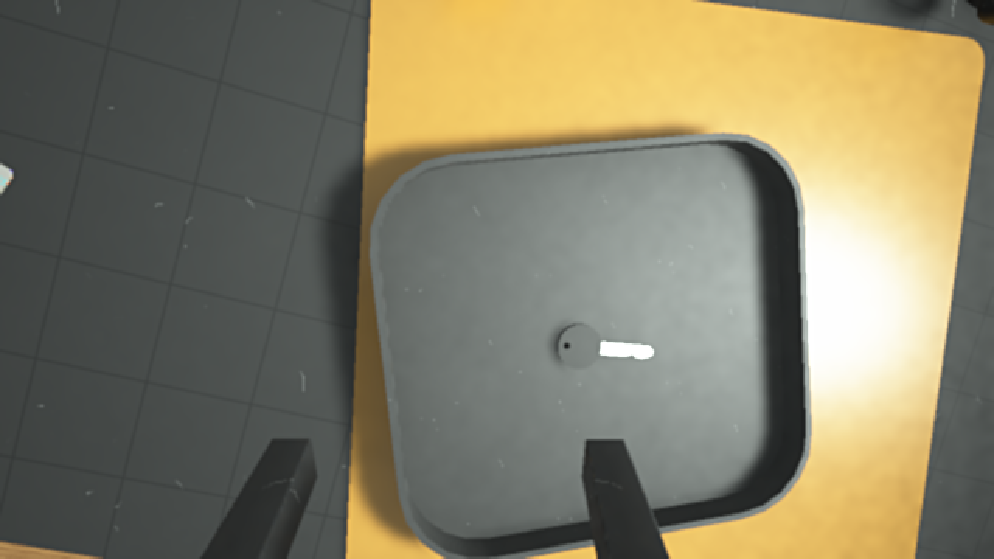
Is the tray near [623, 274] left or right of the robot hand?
right
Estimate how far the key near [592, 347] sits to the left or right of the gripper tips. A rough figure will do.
3 in right
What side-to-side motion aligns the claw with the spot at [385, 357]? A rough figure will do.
2 in left
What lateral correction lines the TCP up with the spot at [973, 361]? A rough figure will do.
13 in right
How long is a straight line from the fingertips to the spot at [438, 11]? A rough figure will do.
about 11 in
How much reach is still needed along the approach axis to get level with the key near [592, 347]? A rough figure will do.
about 8 in
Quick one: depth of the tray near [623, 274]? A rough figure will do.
about 14 in
